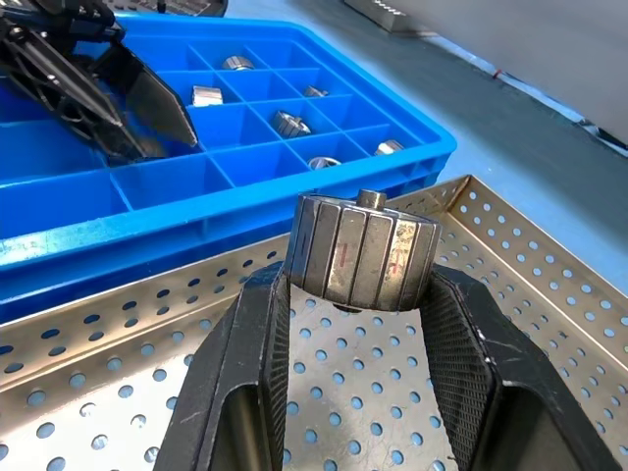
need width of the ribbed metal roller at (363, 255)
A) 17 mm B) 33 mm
B

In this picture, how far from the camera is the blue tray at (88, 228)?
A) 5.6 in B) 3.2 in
A

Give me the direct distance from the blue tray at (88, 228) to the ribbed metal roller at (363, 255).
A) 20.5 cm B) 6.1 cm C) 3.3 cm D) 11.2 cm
D

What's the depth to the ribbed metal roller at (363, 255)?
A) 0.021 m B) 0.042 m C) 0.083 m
C

